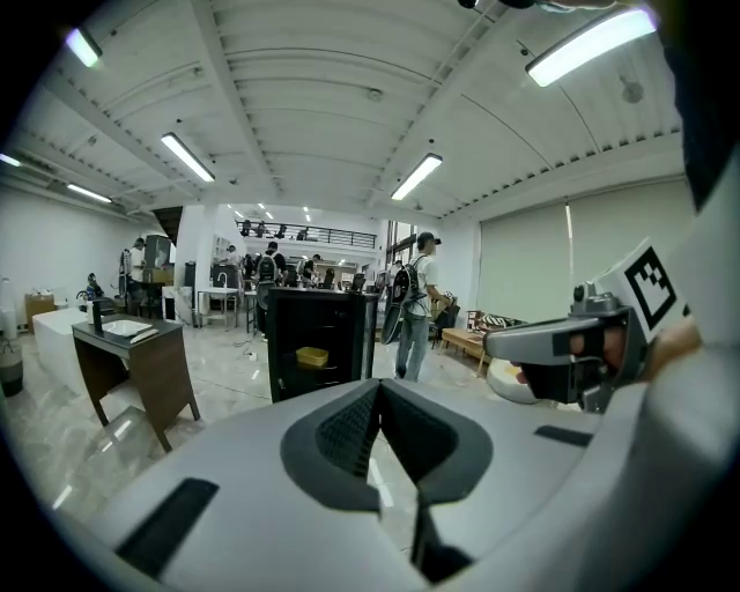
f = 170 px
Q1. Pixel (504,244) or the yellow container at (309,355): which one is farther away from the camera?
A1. pixel (504,244)

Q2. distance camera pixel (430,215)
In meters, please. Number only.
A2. 3.980

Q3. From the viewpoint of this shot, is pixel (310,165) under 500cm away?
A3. yes

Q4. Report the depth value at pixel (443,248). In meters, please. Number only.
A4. 3.988

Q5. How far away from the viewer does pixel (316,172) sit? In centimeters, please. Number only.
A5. 252.7

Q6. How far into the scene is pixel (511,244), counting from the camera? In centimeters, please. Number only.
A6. 256.5

